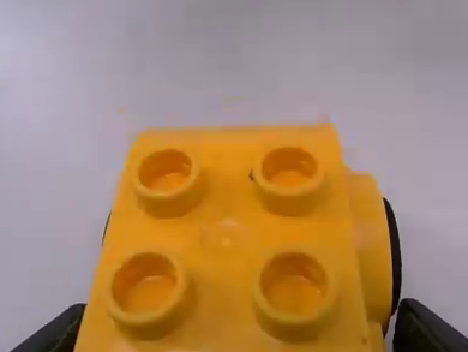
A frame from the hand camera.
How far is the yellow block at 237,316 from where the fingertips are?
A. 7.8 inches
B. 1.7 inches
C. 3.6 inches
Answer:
B.
